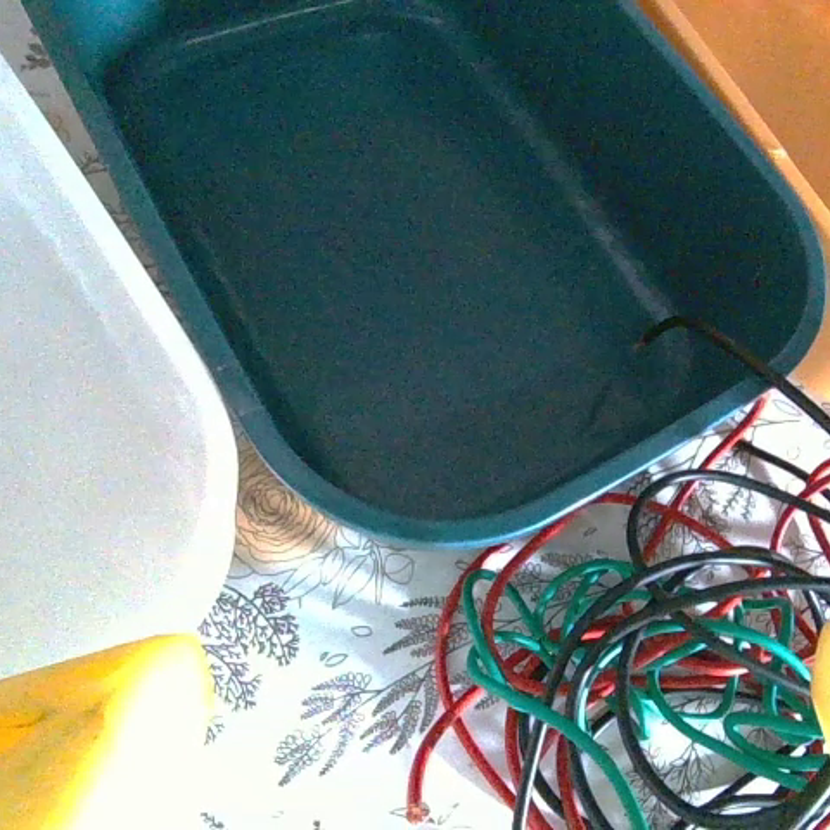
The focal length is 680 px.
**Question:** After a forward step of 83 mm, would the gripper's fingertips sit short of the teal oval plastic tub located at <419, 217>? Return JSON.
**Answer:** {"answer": true}

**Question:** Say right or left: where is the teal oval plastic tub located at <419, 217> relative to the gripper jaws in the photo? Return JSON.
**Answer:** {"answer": "left"}

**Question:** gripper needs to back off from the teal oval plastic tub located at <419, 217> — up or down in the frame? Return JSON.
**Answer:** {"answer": "down"}

